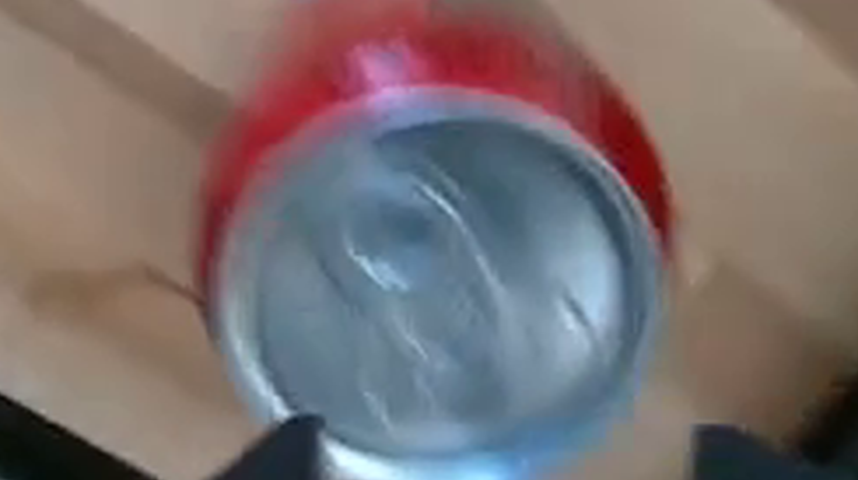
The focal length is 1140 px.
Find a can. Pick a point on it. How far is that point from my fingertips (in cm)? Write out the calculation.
Where the fingertips would meet: pixel (538, 467), depth ≈ 10.9 cm
Can: pixel (436, 211), depth ≈ 13.6 cm
Forward = object depth - fingertip depth = 13.6 - 10.9 = 2.7 cm
Right of the fingertips ≈ -1.0 cm
Down from the fingertips ≈ -2.6 cm
Straight-line distance = √(forward² + right² + down²) = √(2.7² + (-1.0)² + (-2.6)²) = 3.9 cm
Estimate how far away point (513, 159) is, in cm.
13.5
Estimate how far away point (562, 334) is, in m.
0.14
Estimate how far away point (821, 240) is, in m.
0.28
